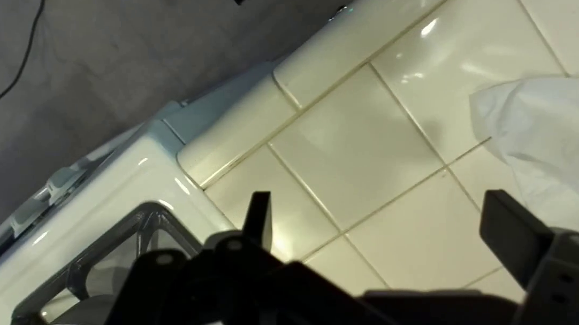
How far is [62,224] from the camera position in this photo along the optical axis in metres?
0.429

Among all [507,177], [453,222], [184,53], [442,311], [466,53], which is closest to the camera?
[442,311]

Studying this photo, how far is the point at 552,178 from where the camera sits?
1.038 ft

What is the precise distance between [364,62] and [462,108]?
0.088 m

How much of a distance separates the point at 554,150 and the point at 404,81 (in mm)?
133

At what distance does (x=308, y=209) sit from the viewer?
37.1 cm

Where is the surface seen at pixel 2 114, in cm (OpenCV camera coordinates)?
(-114.7, -19.5, 162.0)

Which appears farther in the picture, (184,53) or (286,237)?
(184,53)

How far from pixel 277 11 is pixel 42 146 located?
111.0 cm

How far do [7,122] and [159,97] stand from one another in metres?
0.684

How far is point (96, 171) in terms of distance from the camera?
16.39 inches

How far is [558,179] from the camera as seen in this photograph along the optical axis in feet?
1.035

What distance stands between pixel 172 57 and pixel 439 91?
1259 mm

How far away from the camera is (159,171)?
1.263 ft

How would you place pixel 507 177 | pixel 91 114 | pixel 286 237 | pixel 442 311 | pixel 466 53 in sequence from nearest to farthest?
pixel 442 311
pixel 466 53
pixel 507 177
pixel 286 237
pixel 91 114

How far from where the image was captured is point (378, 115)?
33.0cm

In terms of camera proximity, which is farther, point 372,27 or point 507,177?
point 507,177

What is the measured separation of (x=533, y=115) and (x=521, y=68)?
3.9 centimetres

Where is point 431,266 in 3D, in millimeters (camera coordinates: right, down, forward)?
(135, 99, 368)

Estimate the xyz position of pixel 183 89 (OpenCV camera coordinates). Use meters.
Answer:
(-0.385, -0.266, 1.441)

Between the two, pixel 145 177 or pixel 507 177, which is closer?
pixel 507 177

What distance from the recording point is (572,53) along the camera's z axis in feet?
0.944

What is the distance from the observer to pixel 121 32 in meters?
1.408
